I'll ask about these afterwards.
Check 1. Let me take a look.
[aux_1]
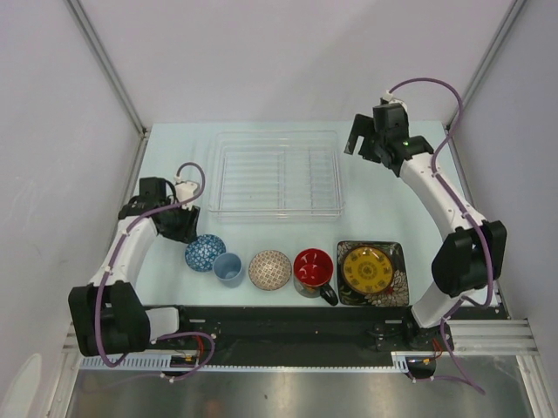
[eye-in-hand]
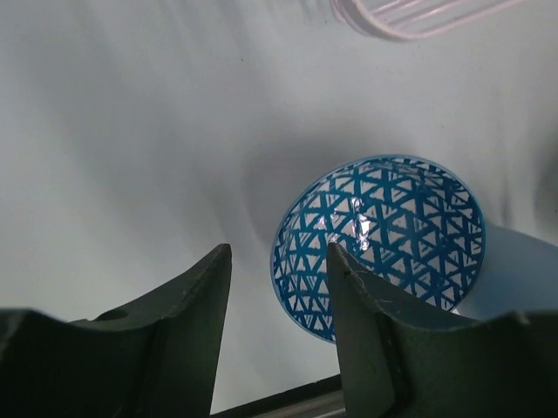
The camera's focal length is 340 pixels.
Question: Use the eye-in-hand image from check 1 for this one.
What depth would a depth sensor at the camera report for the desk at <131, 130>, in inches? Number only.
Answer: 8.1

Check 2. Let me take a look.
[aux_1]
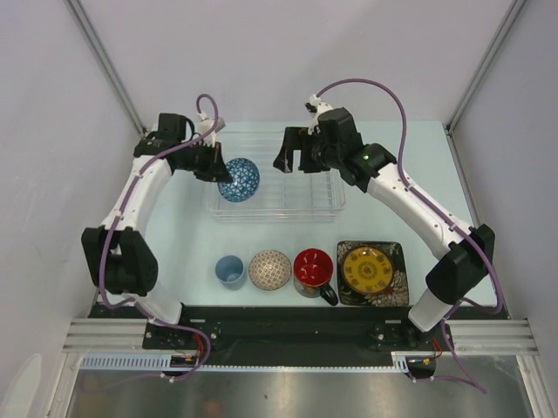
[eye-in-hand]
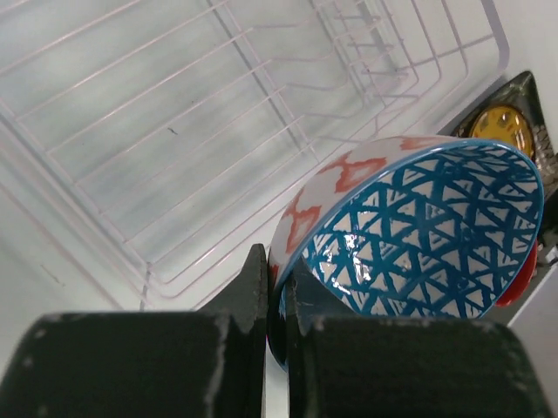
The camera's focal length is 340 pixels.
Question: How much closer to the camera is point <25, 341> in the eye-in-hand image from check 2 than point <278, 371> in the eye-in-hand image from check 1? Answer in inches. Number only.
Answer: 9.7

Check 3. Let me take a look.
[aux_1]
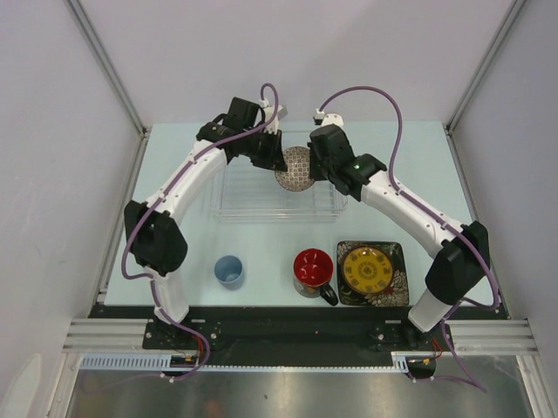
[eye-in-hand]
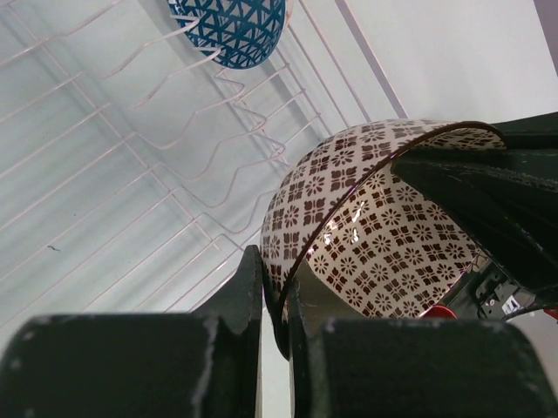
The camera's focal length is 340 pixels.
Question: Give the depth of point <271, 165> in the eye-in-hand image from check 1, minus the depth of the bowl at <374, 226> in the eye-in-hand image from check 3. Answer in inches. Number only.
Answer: 1.5

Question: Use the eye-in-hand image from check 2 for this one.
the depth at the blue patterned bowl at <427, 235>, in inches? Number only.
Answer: 6.7

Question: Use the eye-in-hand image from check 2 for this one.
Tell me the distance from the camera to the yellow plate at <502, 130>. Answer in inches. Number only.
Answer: 18.7

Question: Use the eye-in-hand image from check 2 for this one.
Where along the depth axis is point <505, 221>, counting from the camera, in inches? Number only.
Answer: 5.8

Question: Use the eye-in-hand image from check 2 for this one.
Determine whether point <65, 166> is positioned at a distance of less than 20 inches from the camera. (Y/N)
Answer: Y

